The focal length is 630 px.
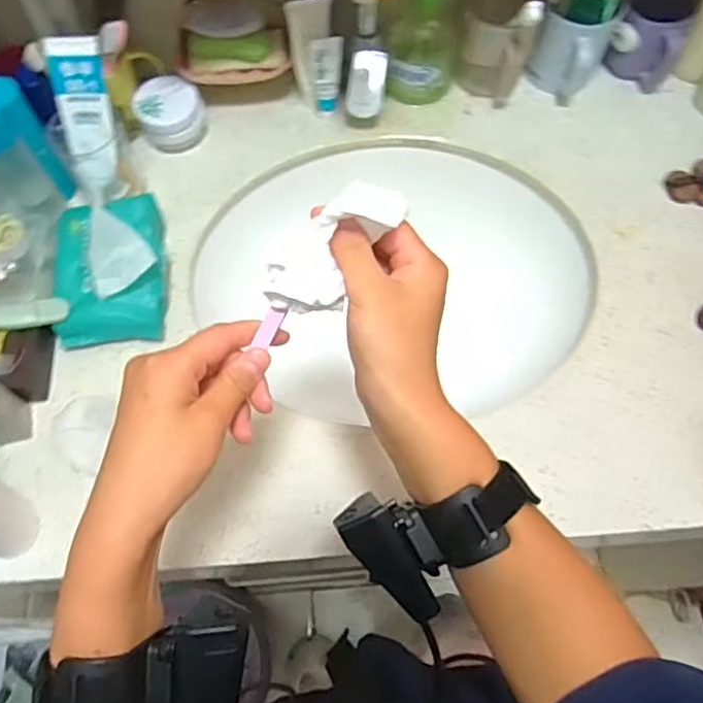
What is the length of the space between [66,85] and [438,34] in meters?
0.402

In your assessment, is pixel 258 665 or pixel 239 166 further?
pixel 258 665

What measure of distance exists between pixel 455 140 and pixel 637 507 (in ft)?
1.437

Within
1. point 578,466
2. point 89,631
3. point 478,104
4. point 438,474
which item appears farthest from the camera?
point 478,104

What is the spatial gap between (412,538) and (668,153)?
1.973 ft

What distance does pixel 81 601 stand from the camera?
285 mm

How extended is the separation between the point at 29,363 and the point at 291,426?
259mm

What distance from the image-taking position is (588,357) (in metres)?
0.629

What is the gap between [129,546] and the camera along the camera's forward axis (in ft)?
0.936

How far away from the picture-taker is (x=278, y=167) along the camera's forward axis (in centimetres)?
72.7

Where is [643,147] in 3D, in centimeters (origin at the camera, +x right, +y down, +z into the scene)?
(33.5, -23.5, 73.4)

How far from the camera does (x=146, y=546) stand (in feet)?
0.951

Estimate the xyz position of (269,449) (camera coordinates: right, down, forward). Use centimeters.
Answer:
(-7.7, 9.1, 58.2)

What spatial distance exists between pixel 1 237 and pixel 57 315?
0.316 feet

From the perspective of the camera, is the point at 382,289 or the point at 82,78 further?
the point at 82,78

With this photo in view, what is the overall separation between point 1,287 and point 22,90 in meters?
0.192

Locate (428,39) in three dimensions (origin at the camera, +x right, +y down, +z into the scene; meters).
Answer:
(0.085, -0.349, 0.695)

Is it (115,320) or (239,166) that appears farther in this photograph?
(239,166)

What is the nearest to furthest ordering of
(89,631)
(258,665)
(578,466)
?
1. (89,631)
2. (578,466)
3. (258,665)

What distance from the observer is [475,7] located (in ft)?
2.311

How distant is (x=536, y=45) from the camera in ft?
2.385

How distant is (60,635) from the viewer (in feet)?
0.937

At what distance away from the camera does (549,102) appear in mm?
760
